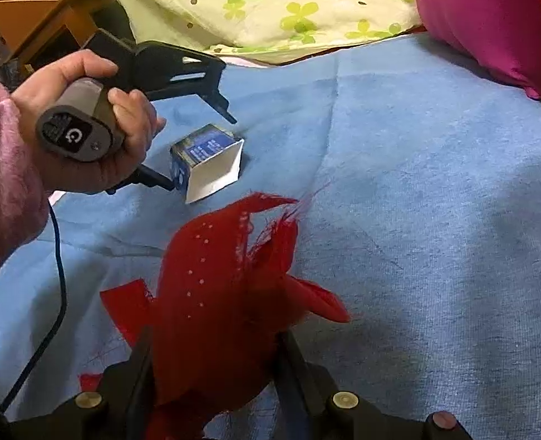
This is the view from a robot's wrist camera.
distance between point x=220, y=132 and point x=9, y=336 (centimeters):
31.8
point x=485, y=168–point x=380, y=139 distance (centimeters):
9.3
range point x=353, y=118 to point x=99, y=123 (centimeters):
23.4
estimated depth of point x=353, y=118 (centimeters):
31.2
